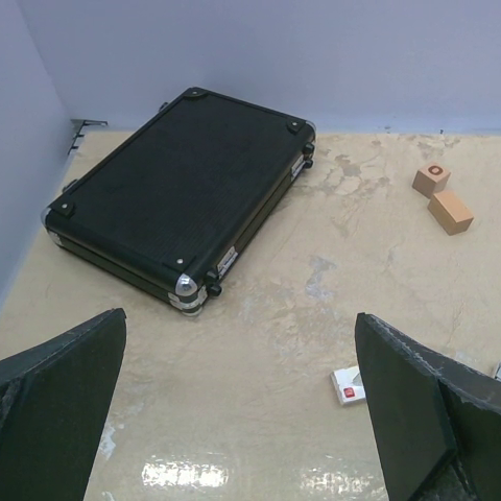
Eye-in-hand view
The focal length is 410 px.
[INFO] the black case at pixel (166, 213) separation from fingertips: 309 millimeters
